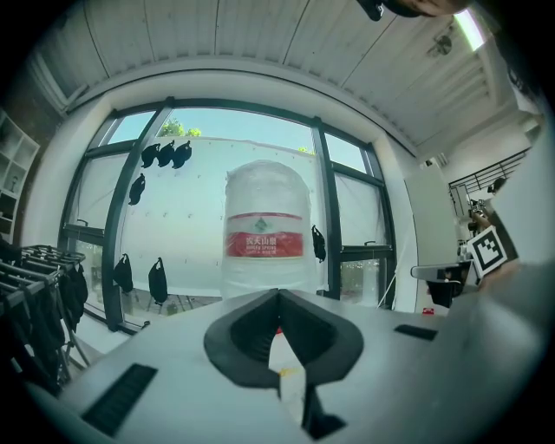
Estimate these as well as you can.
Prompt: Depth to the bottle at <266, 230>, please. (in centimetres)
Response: About 28.2cm.

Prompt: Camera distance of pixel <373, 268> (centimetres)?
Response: About 117.2cm.

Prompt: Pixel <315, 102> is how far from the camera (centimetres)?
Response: About 112.3cm.

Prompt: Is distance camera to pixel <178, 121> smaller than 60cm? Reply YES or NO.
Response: NO.

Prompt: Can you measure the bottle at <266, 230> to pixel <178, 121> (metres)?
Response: About 1.601m.

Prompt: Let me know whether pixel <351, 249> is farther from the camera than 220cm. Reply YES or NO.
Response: NO.

